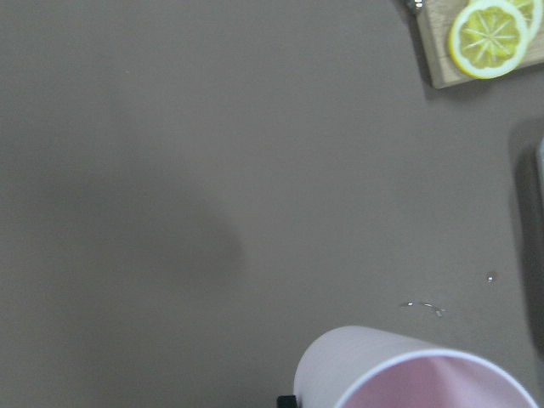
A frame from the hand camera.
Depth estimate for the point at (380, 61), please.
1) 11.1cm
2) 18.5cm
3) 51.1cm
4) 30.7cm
4
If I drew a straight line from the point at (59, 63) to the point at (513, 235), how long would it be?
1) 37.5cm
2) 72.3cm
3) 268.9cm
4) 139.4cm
1
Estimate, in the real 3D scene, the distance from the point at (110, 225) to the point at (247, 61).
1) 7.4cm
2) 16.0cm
2
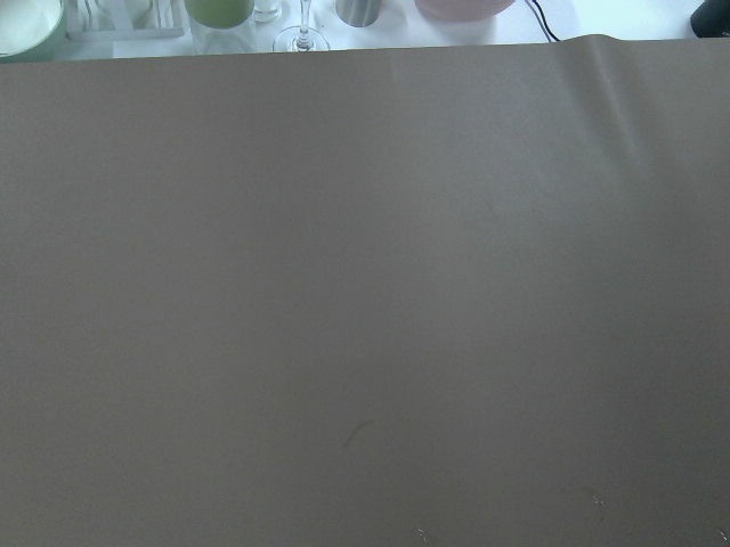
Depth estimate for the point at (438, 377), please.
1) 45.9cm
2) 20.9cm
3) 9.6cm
1
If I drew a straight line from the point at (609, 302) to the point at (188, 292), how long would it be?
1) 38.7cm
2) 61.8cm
1
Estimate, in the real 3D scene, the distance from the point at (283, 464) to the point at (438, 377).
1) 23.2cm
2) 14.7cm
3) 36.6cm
2
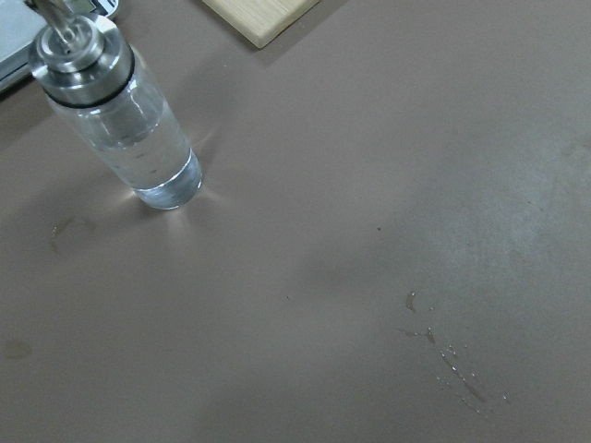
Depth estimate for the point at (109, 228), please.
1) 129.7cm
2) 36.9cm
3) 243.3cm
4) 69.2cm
2
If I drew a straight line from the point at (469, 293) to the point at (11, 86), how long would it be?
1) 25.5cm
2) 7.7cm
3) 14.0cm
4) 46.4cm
4
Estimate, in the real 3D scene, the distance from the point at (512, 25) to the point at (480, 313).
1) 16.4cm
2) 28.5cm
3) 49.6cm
2
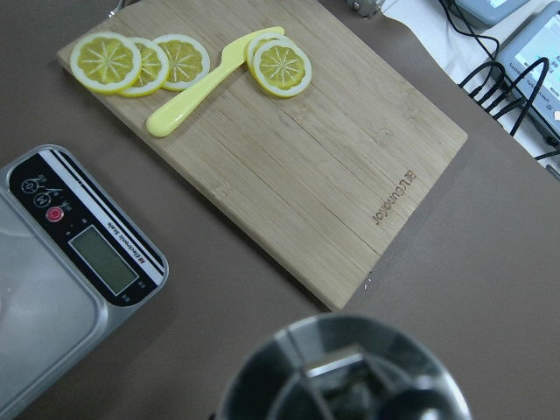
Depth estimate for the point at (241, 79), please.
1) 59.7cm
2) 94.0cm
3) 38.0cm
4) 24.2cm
3
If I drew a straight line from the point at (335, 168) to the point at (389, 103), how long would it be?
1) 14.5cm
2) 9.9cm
2
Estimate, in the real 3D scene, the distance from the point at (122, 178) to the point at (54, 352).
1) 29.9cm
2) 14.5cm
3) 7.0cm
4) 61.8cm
2
